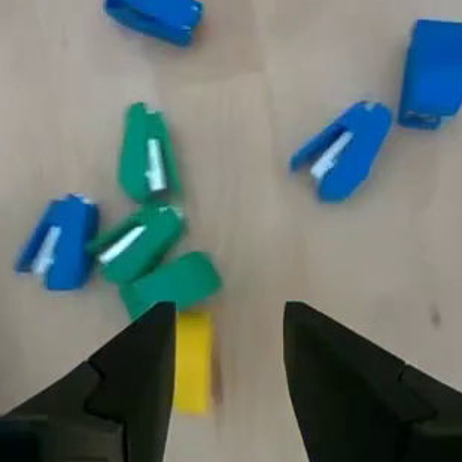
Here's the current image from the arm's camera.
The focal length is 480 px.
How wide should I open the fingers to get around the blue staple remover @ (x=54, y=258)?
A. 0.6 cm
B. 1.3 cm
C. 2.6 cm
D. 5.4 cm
C
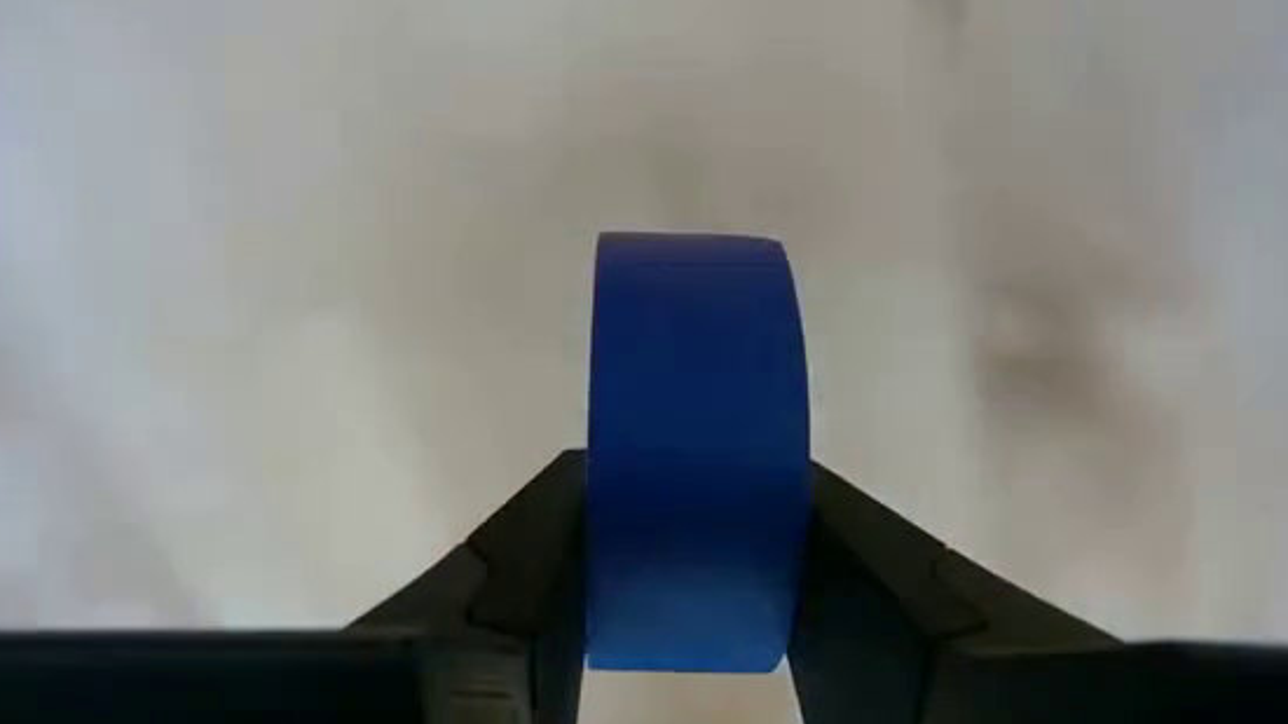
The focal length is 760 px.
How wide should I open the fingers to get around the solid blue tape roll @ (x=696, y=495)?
2.4 cm
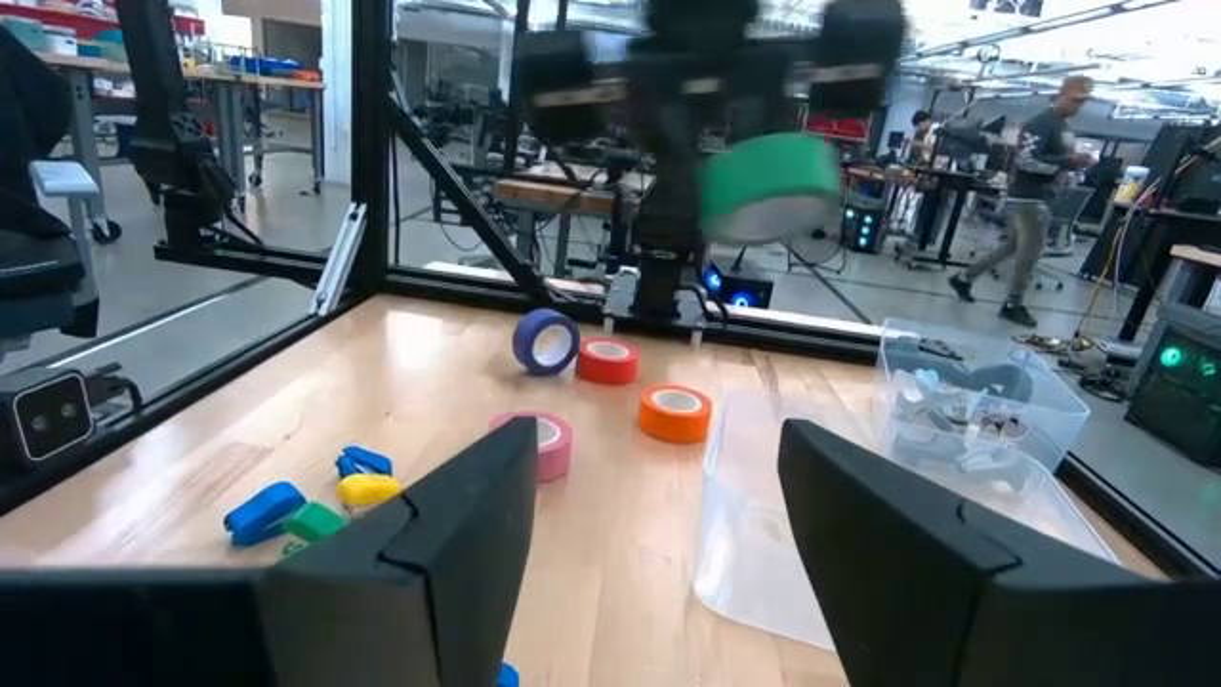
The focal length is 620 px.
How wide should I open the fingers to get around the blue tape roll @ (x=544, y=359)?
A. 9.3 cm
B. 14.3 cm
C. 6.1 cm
C
